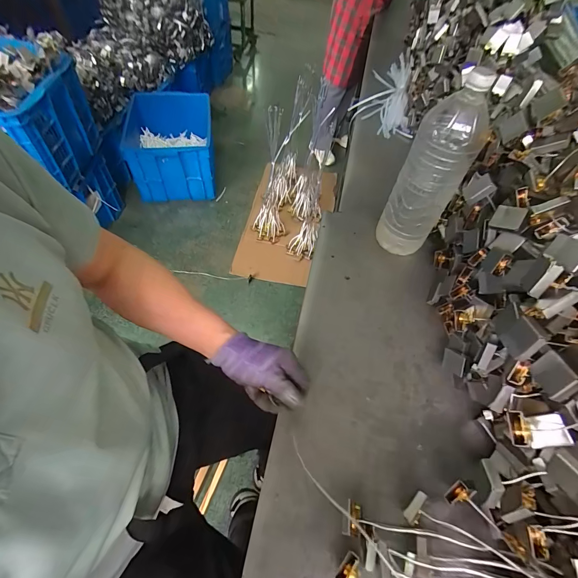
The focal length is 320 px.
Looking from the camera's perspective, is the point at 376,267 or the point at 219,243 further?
the point at 219,243

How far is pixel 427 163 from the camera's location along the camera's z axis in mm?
495

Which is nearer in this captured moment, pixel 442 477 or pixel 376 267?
pixel 442 477

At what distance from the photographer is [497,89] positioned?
68.1cm

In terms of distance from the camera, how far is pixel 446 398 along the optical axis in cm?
49.1

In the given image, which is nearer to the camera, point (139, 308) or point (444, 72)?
point (139, 308)

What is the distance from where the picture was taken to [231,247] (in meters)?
1.597

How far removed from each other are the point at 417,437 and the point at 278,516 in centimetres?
21.8

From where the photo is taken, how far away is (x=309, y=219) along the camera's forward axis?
5.674 ft

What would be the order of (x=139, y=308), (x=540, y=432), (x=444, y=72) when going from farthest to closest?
(x=444, y=72), (x=139, y=308), (x=540, y=432)

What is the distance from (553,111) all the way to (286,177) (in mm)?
1506

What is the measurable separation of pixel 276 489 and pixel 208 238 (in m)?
1.407

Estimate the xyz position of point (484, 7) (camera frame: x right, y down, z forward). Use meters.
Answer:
(0.394, -0.567, 0.640)

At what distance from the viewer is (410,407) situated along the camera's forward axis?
1.577 ft

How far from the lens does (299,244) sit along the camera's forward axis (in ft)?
5.161

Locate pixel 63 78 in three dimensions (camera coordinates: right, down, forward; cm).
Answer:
(-80.6, -75.0, 113.4)

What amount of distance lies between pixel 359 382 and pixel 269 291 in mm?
992

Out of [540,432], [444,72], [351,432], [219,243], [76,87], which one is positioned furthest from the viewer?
[219,243]

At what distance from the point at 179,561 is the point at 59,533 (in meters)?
0.248

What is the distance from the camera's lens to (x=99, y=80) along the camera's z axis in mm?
1440

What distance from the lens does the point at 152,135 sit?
5.658 ft

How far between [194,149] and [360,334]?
52.81 inches

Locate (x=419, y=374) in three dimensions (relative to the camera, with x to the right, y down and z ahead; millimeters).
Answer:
(209, 137, 511)
